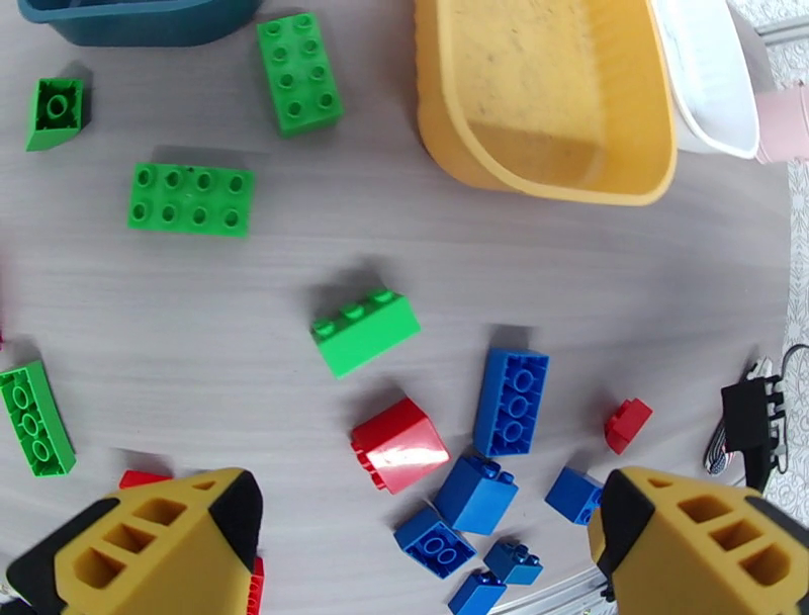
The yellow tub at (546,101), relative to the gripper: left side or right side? right
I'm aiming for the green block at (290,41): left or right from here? left
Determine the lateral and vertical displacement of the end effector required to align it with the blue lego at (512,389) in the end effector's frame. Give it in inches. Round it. right 2 inches, then down 3 inches
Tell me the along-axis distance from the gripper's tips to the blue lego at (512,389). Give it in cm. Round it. roughly 14 centimetres
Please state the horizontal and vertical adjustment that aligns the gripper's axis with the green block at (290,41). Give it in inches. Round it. left 3 inches, then up 5 inches
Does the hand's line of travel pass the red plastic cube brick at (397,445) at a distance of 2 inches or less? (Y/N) N
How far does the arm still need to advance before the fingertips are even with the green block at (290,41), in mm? roughly 162 millimetres
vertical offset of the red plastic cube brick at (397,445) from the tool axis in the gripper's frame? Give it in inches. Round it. down 3 inches
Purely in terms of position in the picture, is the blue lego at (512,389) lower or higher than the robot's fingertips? higher
